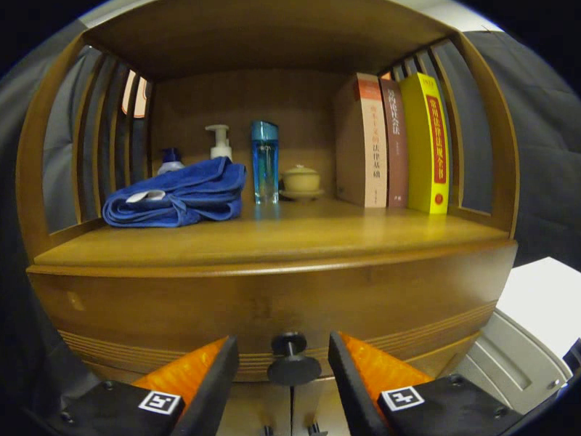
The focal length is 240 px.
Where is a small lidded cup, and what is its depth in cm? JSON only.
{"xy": [302, 180], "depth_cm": 42.1}
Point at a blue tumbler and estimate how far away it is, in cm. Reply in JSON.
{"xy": [265, 161], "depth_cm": 43.5}
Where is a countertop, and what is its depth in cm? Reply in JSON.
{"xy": [273, 239], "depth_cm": 20.1}
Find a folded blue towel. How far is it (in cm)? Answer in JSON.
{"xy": [178, 200], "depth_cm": 24.9}
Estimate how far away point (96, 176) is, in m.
0.27
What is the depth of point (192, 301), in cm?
16.4
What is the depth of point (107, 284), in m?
0.15
